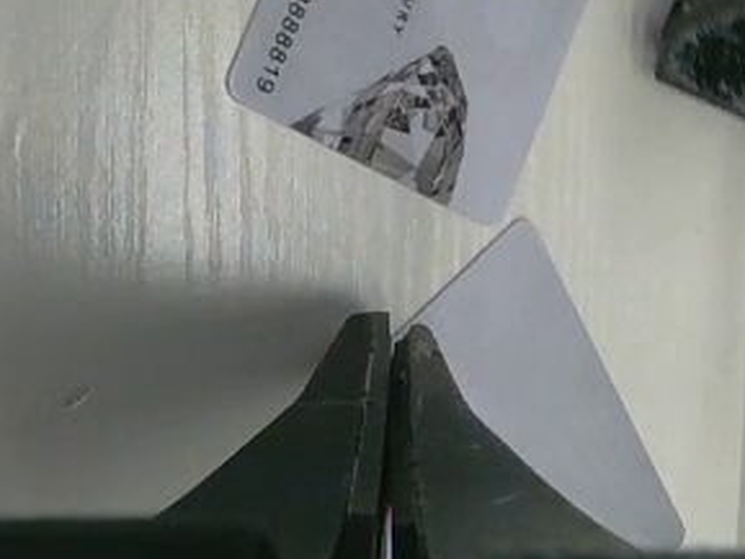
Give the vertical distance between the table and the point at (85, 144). ~0.000 meters.
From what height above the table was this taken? ~0.124 meters.
